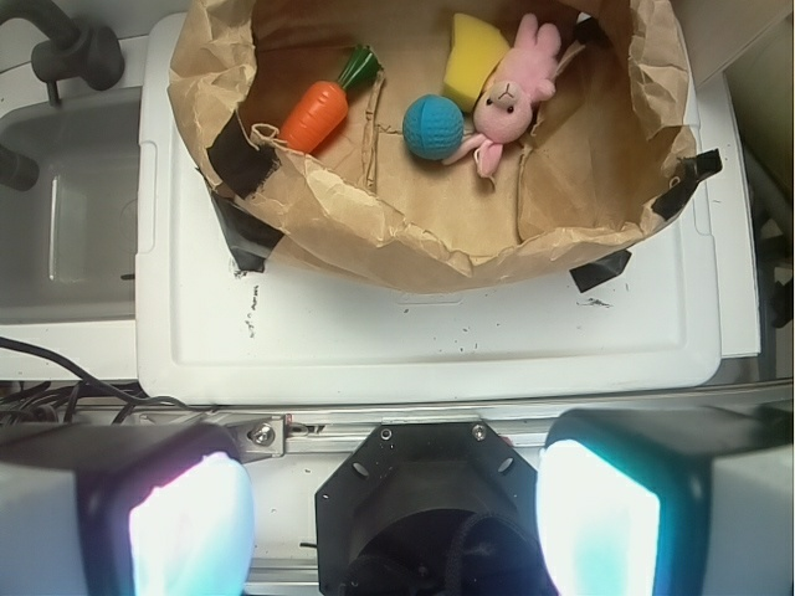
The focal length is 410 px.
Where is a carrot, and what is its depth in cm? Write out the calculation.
Location: (321, 111)
Edge pixels: (315, 84), (345, 114)
Size in pixels = √((345 − 315)² + (114 − 84)²) = 42 px
Actual size ≈ 2.8 cm
Distance = focal length × actual size / size in pixels = 410 × 2.8 / 42 = 27.3 cm
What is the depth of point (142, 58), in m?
0.305
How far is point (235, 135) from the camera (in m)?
0.163
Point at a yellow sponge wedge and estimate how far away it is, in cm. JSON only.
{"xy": [478, 44], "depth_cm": 26.5}
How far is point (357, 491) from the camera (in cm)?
26.0
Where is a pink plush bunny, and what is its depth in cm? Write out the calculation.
Location: (519, 83)
Edge pixels: (477, 165), (554, 26)
Size in pixels = √((554 − 477)² + (165 − 26)²) = 159 px
Actual size ≈ 10.3 cm
Distance = focal length × actual size / size in pixels = 410 × 10.3 / 159 = 26.6 cm
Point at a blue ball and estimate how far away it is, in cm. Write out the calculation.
Location: (435, 118)
Edge pixels: (432, 94), (432, 159)
Size in pixels = 159 − 94 = 65 px
Actual size ≈ 4.0 cm
Distance = focal length × actual size / size in pixels = 410 × 4.0 / 65 = 25.2 cm
